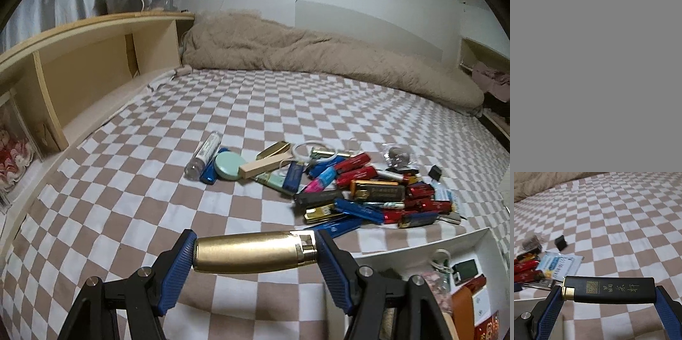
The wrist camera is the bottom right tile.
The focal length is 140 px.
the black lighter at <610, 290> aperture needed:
0.9 inches
